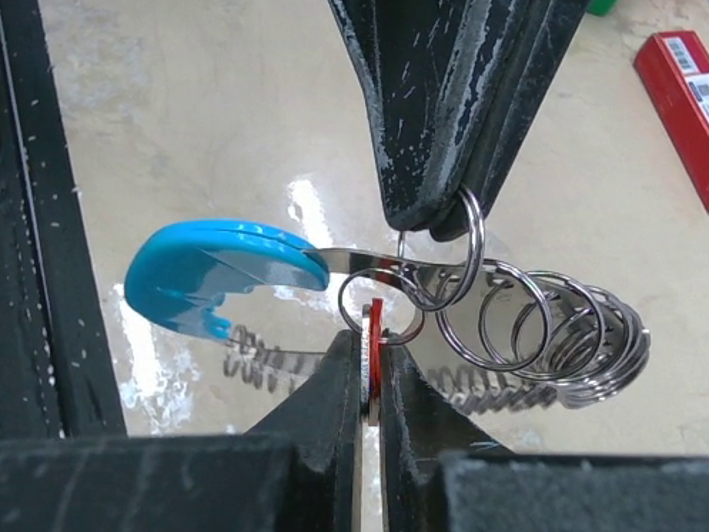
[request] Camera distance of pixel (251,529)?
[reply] 3.3 cm
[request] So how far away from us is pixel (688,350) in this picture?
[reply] 46.6 cm
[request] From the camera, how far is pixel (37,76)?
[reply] 52.7 cm
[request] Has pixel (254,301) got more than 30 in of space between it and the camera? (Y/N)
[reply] N
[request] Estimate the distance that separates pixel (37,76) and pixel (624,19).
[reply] 60.3 cm
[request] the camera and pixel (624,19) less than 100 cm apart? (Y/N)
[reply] Y
